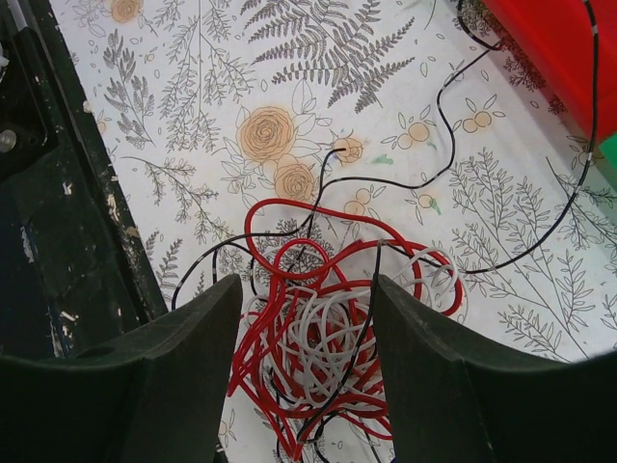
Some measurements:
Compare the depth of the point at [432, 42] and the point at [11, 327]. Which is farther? The point at [11, 327].
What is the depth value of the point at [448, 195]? 218 mm.
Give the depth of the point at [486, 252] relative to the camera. 208 mm.
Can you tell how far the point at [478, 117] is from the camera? 221 mm.
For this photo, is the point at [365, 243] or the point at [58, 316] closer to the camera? The point at [365, 243].
